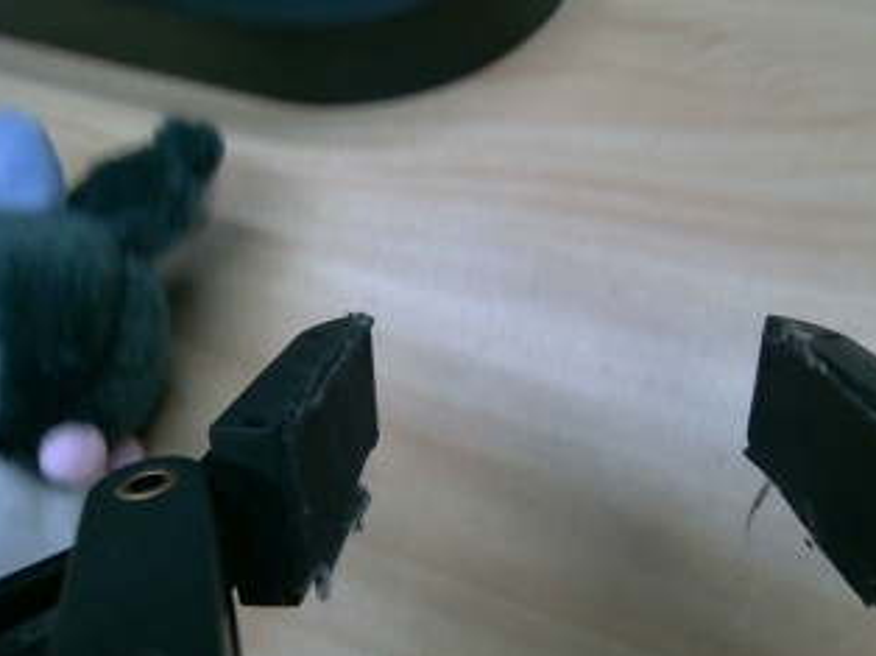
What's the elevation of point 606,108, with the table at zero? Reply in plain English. Point 606,108 is 0.0 centimetres above the table.
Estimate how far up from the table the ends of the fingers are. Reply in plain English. The fingertips are 3.0 centimetres off the table.
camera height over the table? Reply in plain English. The camera is 13.6 centimetres above the table.
